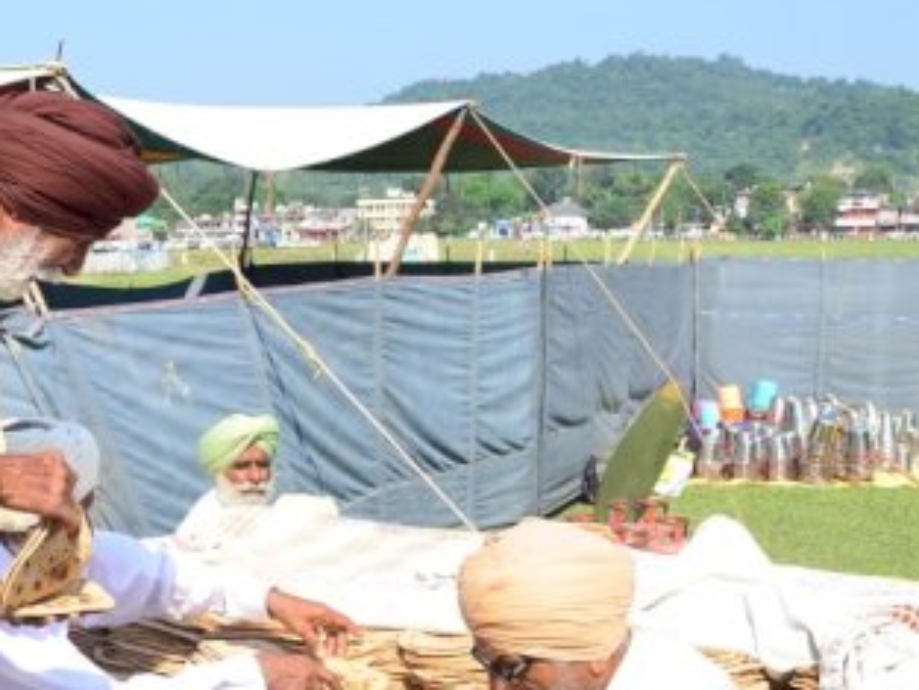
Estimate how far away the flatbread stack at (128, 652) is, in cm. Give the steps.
Edge pixels: (79, 649), (199, 639)
Actual size ≈ 28.1 cm
Apparent size = √((199 − 79)² + (649 − 639)²) = 120 px
Focal length ≈ 1550 px
Distance = focal length × actual size / apparent size = 1550 × 28.1 / 120 = 363.0 cm
